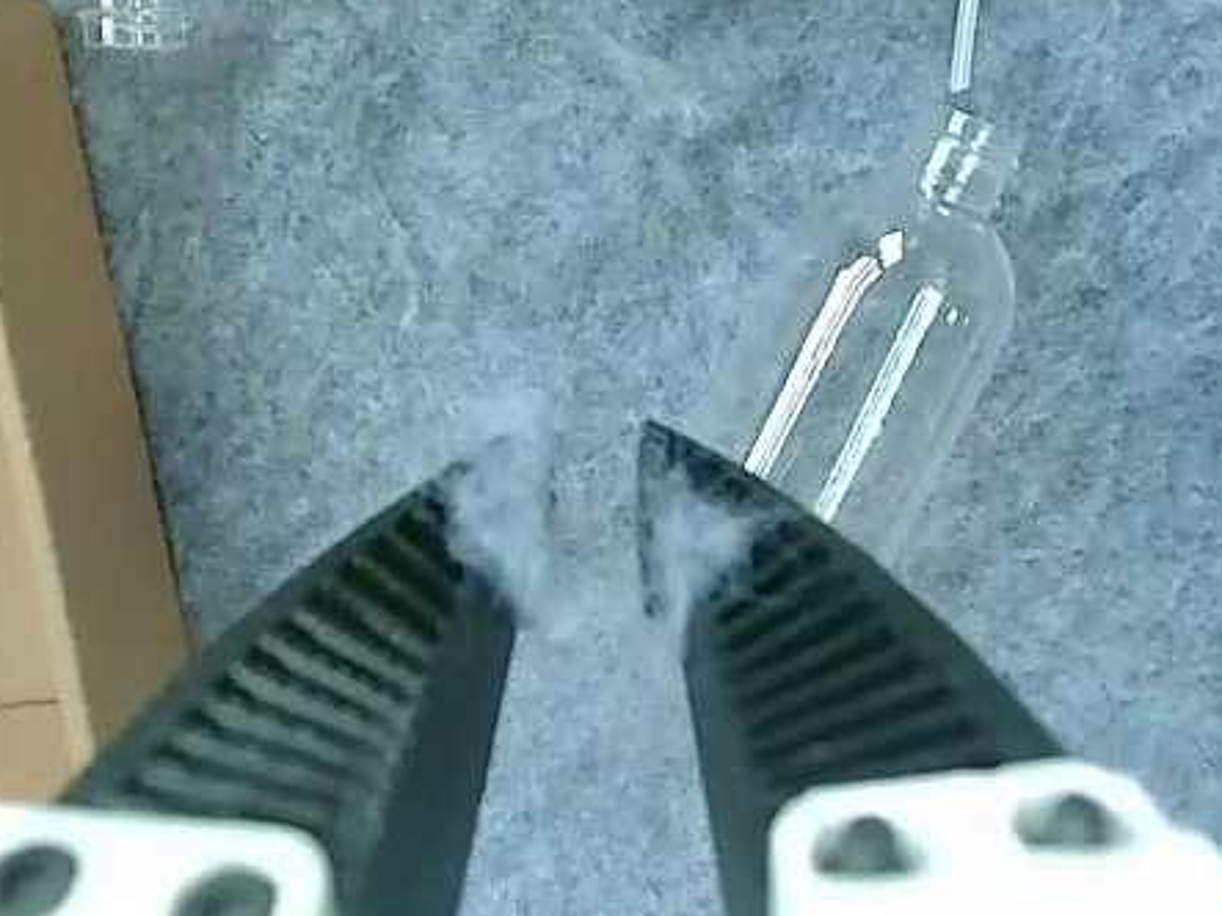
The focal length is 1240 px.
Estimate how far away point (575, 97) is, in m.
0.24
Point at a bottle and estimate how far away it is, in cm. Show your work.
Location: (853, 376)
Endpoints: (781, 265), (989, 368)
Apparent size = sqrt((989 - 781)^2 + (368 - 265)^2) = 232 px
Real size ≈ 4.3 cm
Depth = focal length * real size / apparent size = 1240 * 4.3 / 232 = 23.0 cm
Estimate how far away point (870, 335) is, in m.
0.24
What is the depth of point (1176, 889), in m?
0.07
